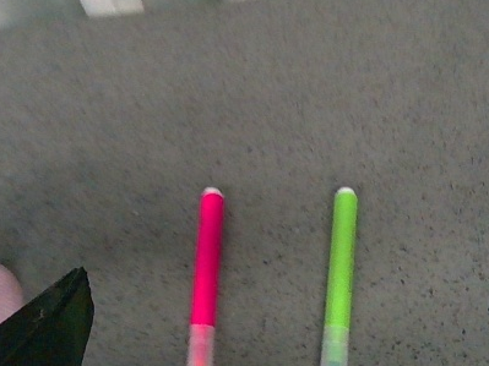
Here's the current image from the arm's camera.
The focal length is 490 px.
Q: When the green pen @ column 344, row 213 is dragged toward the photo's centre, which side of it leads, left or right?
A: left
Q: In a left-right mirrored copy of the photo, which side of the pink pen @ column 211, row 206 is the green pen @ column 344, row 213 on, left or right?
A: left
